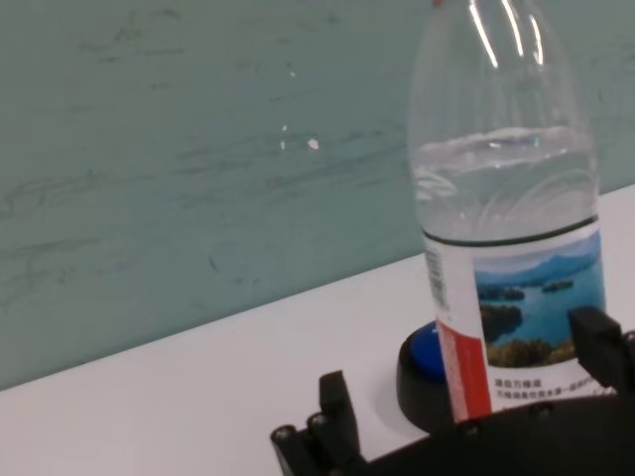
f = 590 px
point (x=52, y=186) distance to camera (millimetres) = 437
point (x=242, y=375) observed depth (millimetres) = 407
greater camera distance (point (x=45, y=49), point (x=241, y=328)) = point (x=241, y=328)
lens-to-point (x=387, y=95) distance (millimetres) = 510
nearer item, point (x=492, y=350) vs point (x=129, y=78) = point (x=492, y=350)
